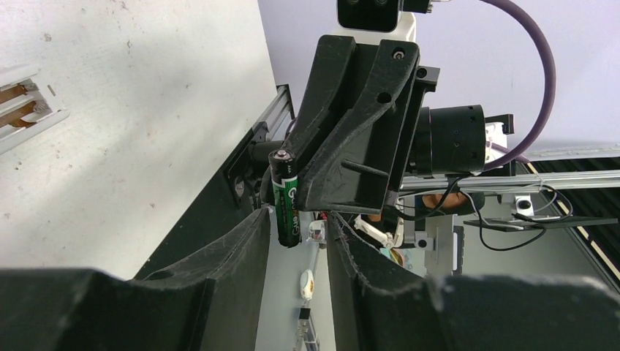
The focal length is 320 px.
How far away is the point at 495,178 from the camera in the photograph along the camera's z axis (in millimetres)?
791

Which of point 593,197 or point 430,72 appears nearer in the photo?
point 430,72

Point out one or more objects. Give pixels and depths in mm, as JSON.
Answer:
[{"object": "dropped battery", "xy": [286, 202], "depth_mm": 125}]

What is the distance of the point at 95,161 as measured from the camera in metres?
0.25

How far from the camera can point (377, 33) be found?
21.2 cm

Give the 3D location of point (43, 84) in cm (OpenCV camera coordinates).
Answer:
(-16.4, -5.9, 19.4)

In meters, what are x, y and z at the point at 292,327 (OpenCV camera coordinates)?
(-0.038, 0.343, 0.732)

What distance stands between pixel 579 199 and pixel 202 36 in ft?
12.38

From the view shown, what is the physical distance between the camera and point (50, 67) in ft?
0.71

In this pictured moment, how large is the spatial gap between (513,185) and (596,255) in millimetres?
2919

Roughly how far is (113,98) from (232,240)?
23.5 cm

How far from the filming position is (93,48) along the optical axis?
0.25m

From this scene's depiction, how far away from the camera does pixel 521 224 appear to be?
2.305 feet

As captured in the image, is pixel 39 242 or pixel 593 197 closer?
pixel 39 242

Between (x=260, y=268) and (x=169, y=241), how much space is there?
0.25 meters

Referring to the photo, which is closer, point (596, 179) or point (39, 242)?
point (39, 242)

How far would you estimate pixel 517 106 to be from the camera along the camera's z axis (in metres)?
0.77

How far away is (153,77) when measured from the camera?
31.7 centimetres
